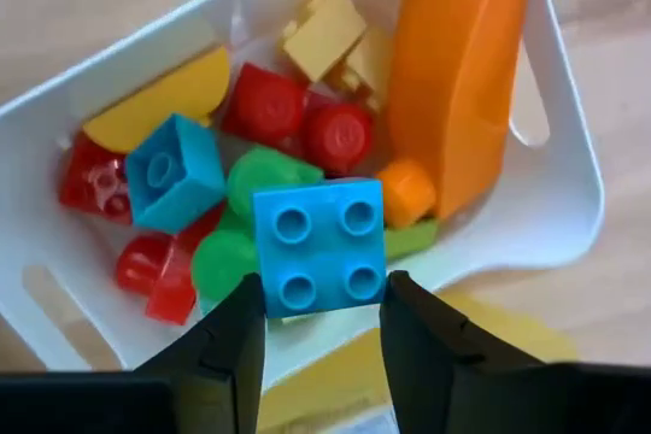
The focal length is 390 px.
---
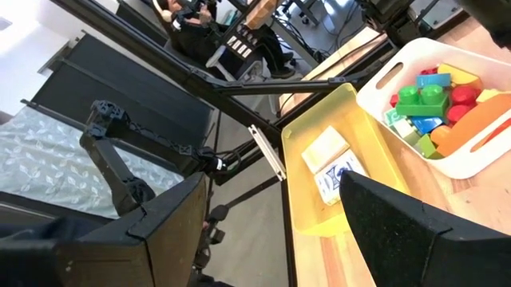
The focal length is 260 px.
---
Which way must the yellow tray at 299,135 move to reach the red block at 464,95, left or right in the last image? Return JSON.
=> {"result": "right"}
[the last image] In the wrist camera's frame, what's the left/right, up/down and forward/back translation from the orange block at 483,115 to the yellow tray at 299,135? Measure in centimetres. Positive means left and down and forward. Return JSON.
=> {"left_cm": 16.0, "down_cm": 1.5, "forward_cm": 30.8}
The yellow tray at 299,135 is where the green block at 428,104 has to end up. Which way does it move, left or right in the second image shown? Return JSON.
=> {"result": "left"}
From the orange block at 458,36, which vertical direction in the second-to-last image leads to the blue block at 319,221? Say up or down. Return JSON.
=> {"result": "down"}
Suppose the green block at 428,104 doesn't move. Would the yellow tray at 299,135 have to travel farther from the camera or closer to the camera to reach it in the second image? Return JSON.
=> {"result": "closer"}
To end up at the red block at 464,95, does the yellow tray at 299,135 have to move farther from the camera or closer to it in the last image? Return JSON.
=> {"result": "closer"}
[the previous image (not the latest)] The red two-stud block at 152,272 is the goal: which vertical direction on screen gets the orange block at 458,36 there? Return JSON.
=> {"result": "down"}
